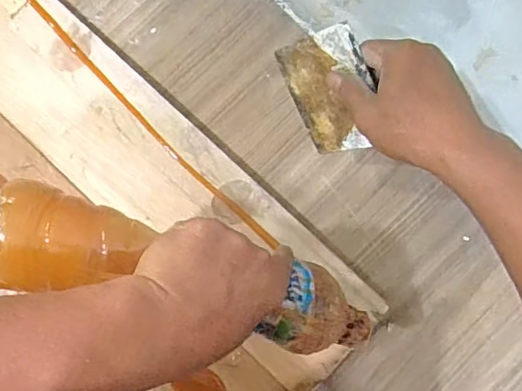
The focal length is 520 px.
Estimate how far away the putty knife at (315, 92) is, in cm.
46.6
